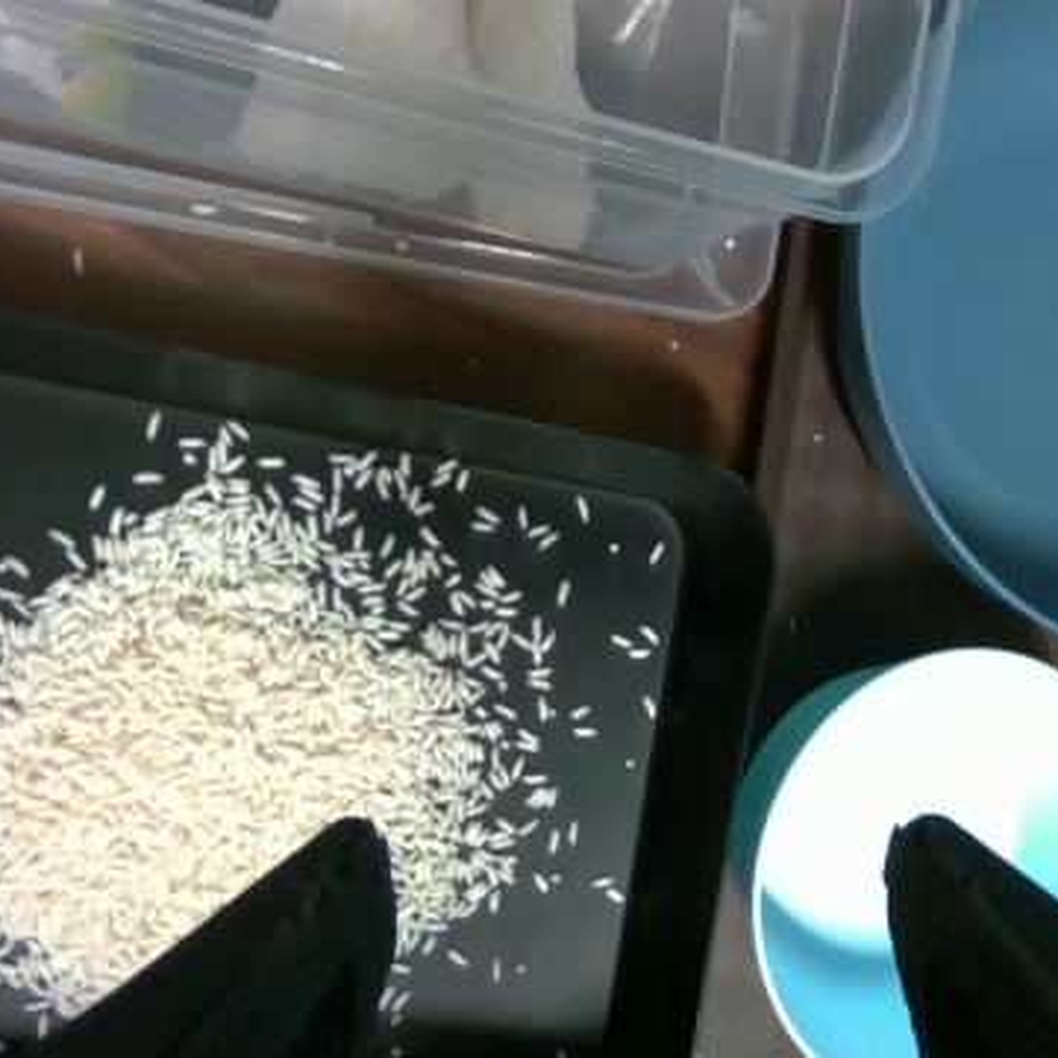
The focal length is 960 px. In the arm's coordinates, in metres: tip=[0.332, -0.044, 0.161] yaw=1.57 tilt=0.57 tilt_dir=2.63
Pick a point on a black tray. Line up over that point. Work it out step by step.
Black tray: at (16, 395)
Spot straight below the gripper: (443, 674)
Gap right in the image: about -0.102 m
Gap up in the image: about 0.070 m
Image right, in the arm's axes = (cos(yaw), sin(yaw)) = (cos(1.57), sin(1.57)) = (0.001, 1.000)
Image up, in the arm's axes = (-sin(yaw), cos(yaw)) = (-1.000, 0.001)
Move = gap right * image right + gap up * image up = -0.102 * (0.001, 1.000) + 0.070 * (-1.000, 0.001) = (-0.070, -0.102) m
New position = tip + move = (0.332, -0.044) + (-0.070, -0.102) = (0.262, -0.146) m
Length of the move = sqrt((-0.070)^2 + (-0.102)^2) = 0.124 m
Lined up before the move (within 0.02 m)? 0.124 >= 0.02, so no
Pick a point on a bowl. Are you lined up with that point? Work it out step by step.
Bowl: at (962, 733)
Spot straight below the gripper: (443, 674)
Gap right in the image: about 0.148 m
Gap up in the image: about -0.019 m
Image right, in the arm's axes = (cos(yaw), sin(yaw)) = (cos(1.57), sin(1.57)) = (0.001, 1.000)
Image up, in the arm's axes = (-sin(yaw), cos(yaw)) = (-1.000, 0.001)
Move = gap right * image right + gap up * image up = 0.148 * (0.001, 1.000) + (-0.019) * (-1.000, 0.001) = (0.019, 0.148) m
New position = tip + move = (0.332, -0.044) + (0.019, 0.148) = (0.351, 0.104) m
Length of the move = sqrt(0.019^2 + 0.148^2) = 0.149 m
Lined up (within 0.02 m)? 0.149 >= 0.02, so no
